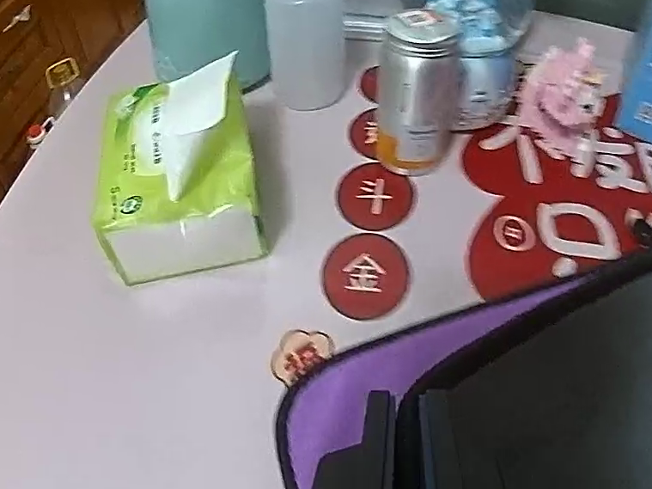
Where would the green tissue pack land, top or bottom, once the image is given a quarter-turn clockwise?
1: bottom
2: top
2
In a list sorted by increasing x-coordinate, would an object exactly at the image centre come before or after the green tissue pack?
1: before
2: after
2
